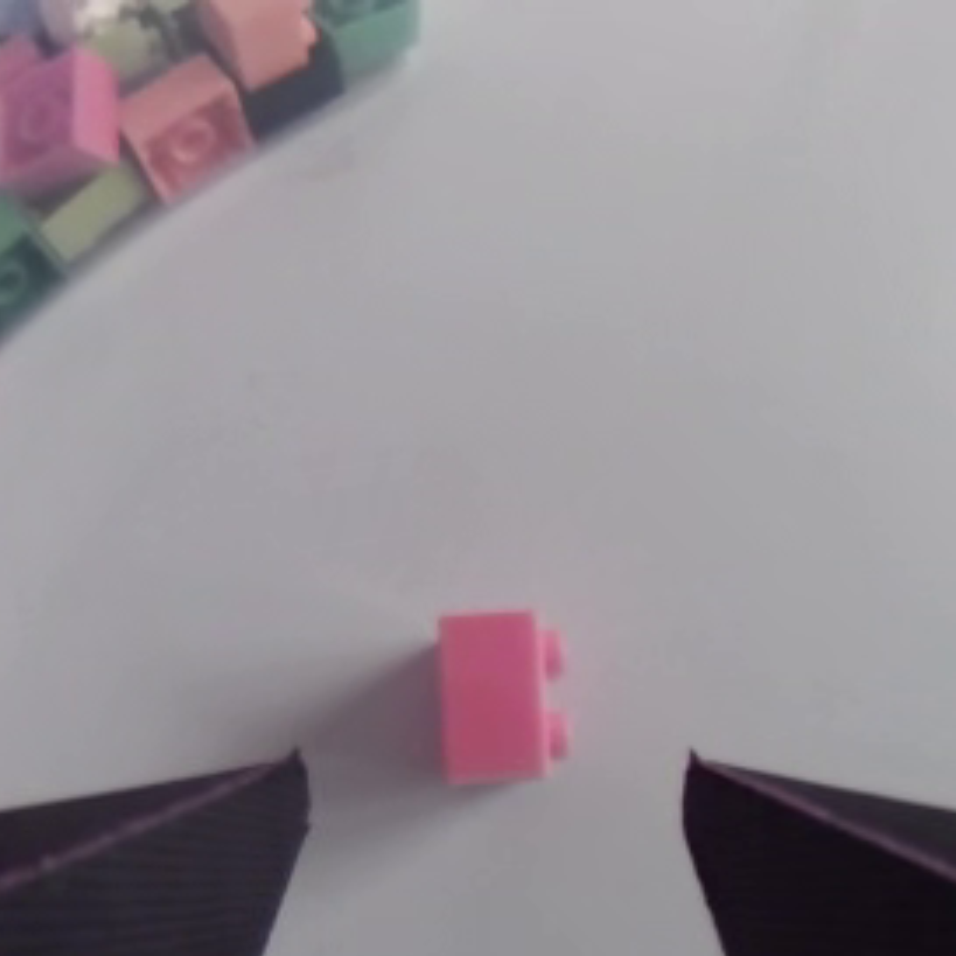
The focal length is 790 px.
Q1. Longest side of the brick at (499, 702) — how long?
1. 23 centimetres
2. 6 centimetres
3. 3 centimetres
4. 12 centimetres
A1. 3

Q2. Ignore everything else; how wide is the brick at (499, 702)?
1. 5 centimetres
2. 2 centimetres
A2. 2

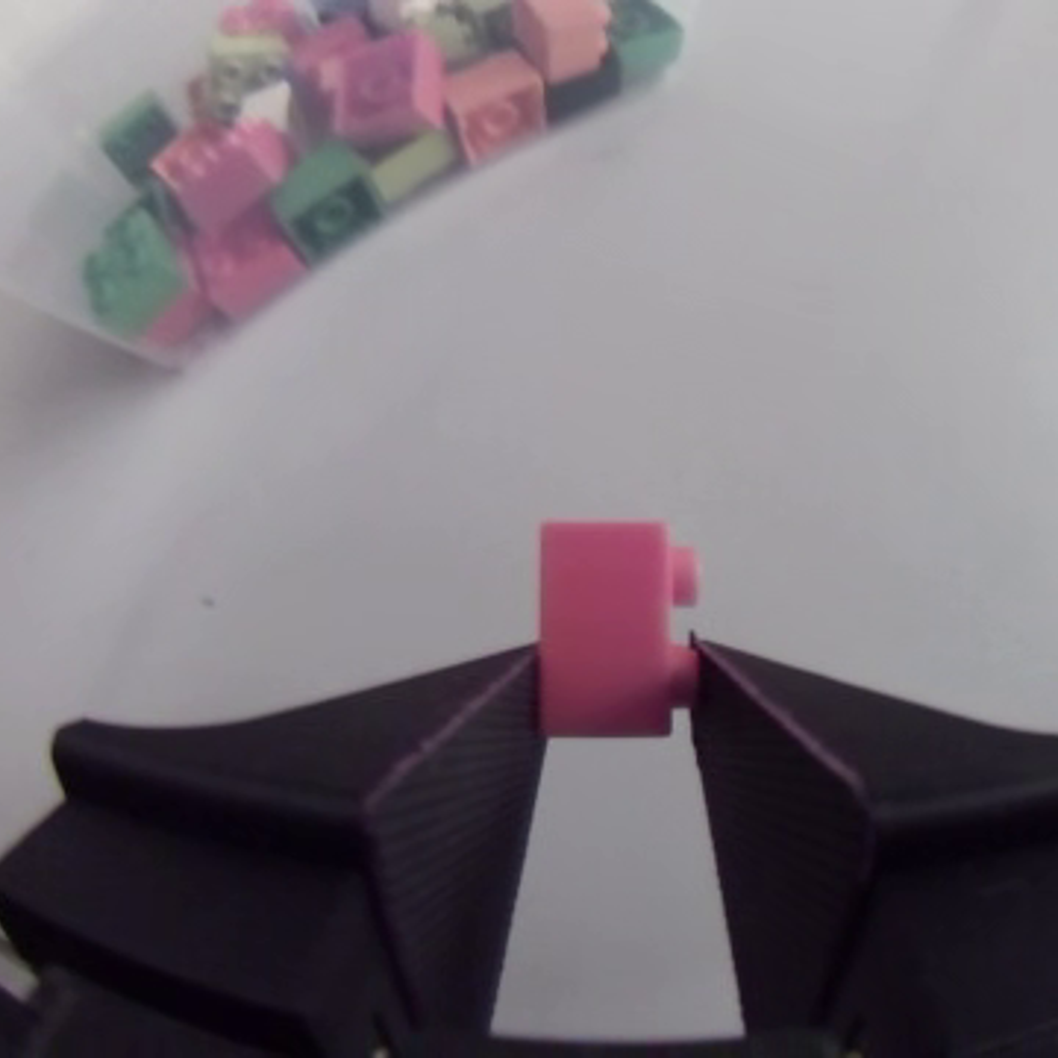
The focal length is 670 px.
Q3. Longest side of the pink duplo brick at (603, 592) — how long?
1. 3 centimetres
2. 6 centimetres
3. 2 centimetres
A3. 1

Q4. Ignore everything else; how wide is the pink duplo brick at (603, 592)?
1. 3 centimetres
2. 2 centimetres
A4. 2

